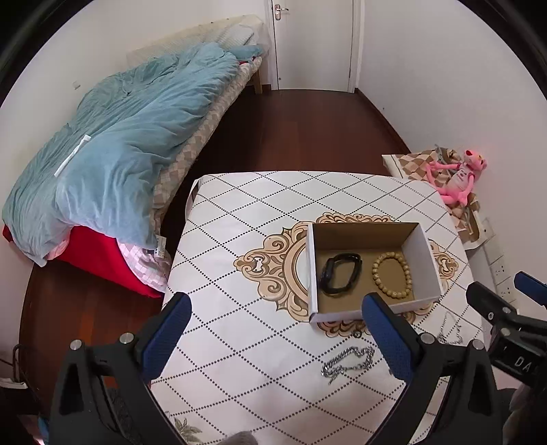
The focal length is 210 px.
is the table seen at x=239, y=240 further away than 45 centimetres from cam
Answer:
no
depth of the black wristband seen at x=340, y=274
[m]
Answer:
0.304
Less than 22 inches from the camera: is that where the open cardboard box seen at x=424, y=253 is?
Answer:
yes
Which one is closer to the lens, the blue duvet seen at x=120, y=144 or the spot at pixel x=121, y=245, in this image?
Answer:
blue duvet seen at x=120, y=144
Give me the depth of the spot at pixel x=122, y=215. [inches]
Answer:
12.4
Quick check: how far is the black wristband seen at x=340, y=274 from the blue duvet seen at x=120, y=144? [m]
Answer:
0.488
